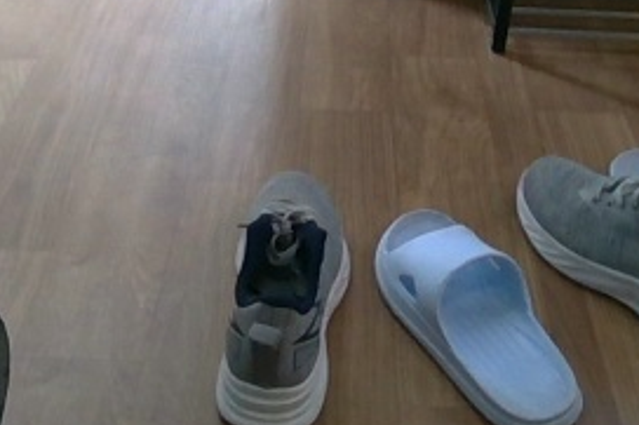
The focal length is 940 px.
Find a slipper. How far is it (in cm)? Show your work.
Pixel: (454, 289)
Opposite edges: (396, 221), (571, 423)
Size in pixels = √((571 − 396)² + (423 − 221)²) = 267 px
Real size ≈ 22.3 cm
Depth = focal length × real size / size in pixels = 940 × 22.3 / 267 = 78.5 cm
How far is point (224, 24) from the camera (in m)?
1.248
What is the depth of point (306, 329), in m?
0.667
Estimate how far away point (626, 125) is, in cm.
101.7
